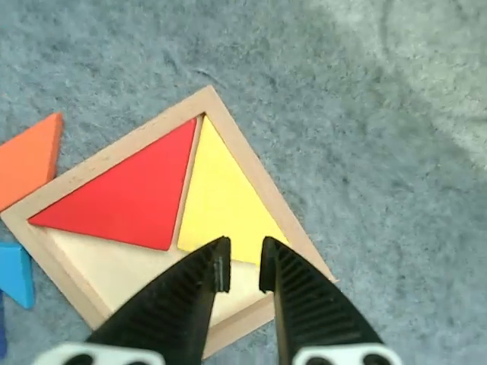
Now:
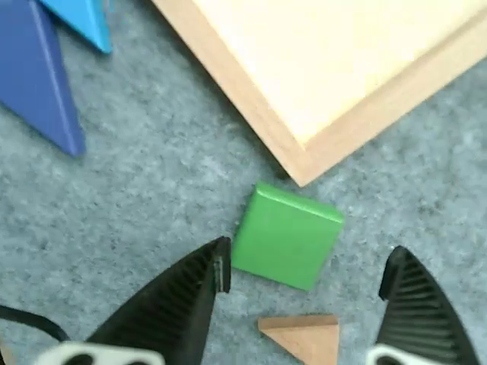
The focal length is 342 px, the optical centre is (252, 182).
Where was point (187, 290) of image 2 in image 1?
on the gripper
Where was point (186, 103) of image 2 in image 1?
[77, 333]
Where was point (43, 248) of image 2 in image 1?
out of view
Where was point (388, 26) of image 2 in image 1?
hidden
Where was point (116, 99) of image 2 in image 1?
[31, 327]
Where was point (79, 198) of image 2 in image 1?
out of view
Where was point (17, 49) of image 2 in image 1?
out of view
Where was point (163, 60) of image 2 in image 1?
[65, 308]
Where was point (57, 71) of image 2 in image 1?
out of view
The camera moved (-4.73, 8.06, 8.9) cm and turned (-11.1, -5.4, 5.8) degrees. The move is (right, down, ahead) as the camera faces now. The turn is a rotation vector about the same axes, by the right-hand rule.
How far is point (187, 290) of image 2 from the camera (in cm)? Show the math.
Same point in image 1: it moves with the camera, so can't triangulate
Depth ~ 9.6 cm
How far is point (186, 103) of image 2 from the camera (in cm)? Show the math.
Same point in image 1: (77, 333)
Lens distortion: small
Without the rotation = (77, 333) rotated by (11.1, 5.4, -5.8) degrees = (137, 268)
Parallax in y = 268 - 103 = 165 px
Pixels from centre = 268 - 182 = 86 px
Depth = (focal length * move down - pixels from centre * move ahead) / parallax = (342 * 8.06 - 86 * 8.9) / 165 = (2756.52 - 765.4) / 165 = 1991.12 / 165 = 12.1 cm
